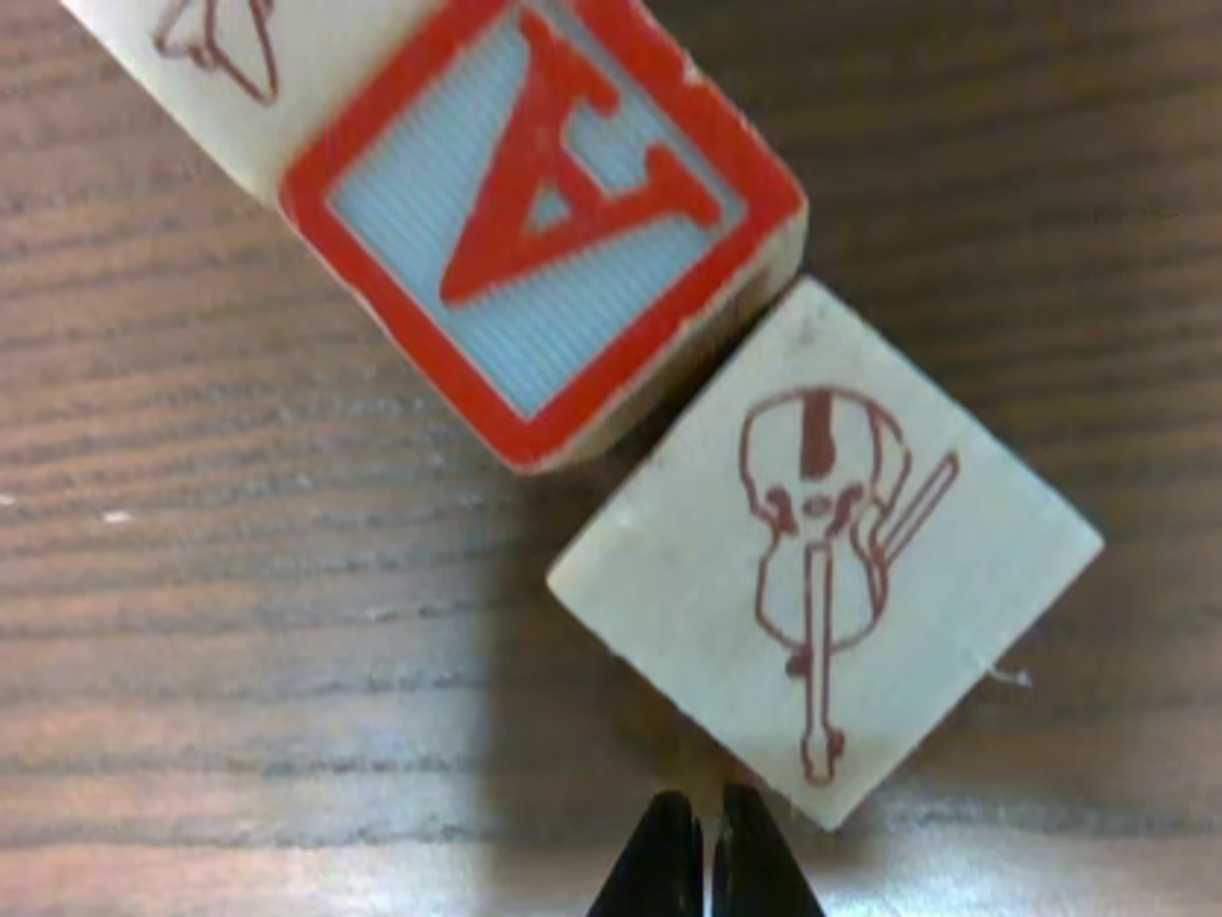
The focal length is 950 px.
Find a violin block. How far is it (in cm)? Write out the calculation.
Pixel: (830, 546)
Endpoints: (685, 710), (958, 407)
Span in pixels = sqrt((958 - 685)**2 + (710 - 407)**2) = 408 px
Physical span ~ 3.0 cm
Distance = focal length * physical span / span in pixels = 950 * 3.0 / 408 = 7.0 cm
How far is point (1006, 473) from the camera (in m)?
0.068
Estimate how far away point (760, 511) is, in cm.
7.0
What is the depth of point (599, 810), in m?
0.105
